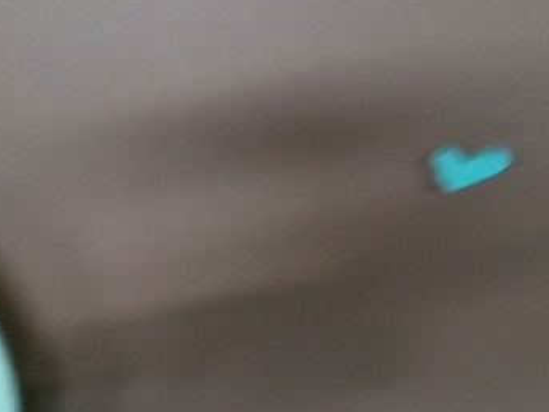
How far from the camera would you say the spot at pixel (498, 231) is? I need it in centimetres. Format: JSON
=> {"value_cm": 25.3}
Tell me the distance from the viewpoint to the spot at pixel (502, 320). I need it in centimetres. Format: JSON
=> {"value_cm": 26.4}
How far is the spot at pixel (193, 291) from where the picture was taken? I need it in centimetres. Format: JSON
=> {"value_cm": 25.3}
The spot at pixel (109, 143) — depth? I need it in centimetres. Format: JSON
=> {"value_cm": 23.5}
How far does the spot at pixel (315, 38) lie from the point of view of this shot? I need it in centimetres. Format: JSON
=> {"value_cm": 22.9}
Now find how far the spot at pixel (193, 45) is from the spot at pixel (193, 42). I need it in centimetres. Format: JSON
=> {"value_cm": 0.1}
What's the distance from my viewpoint to the spot at pixel (193, 45)? I need it in centimetres. Format: JSON
=> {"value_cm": 22.8}
